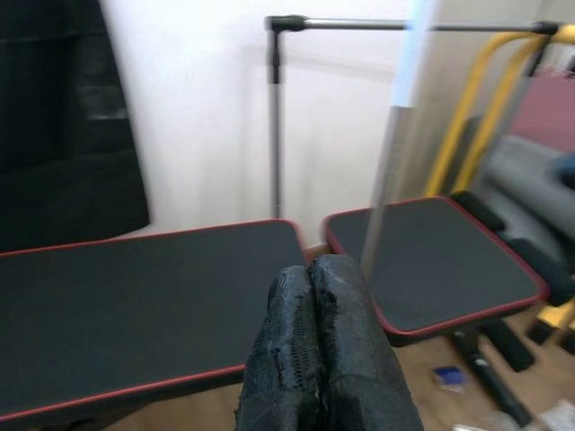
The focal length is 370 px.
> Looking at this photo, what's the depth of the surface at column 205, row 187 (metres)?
Approximately 0.896 metres.
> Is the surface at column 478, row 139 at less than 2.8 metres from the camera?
yes
